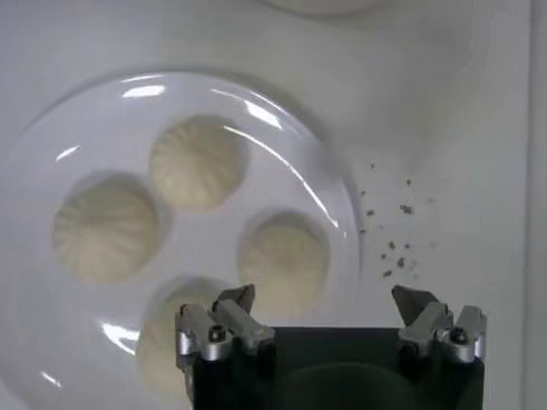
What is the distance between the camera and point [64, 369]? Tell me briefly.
Somewhere near 30 cm.
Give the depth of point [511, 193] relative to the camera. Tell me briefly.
Maybe 39 cm.
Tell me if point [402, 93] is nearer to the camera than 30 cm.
No
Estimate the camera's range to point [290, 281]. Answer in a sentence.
The camera is 34 cm from point [290, 281].
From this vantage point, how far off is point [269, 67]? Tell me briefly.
37 cm or so.
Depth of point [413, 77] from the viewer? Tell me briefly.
Close to 39 cm.
